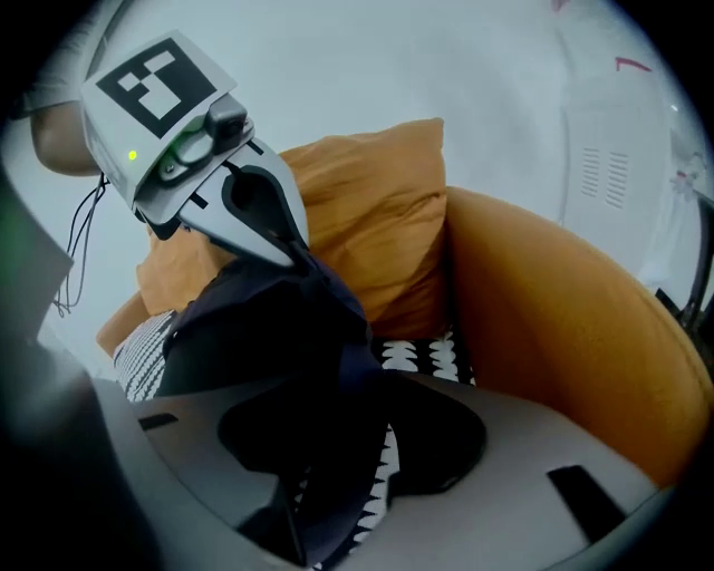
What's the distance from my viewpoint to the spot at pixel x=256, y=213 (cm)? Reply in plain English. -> It's about 14.1cm away.
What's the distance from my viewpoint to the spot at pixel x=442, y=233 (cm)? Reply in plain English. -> It's about 21.0cm away.
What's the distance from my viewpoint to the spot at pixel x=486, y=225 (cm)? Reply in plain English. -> It's about 13.7cm away.
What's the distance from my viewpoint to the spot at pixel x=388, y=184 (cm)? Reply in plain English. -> It's about 19.1cm away.
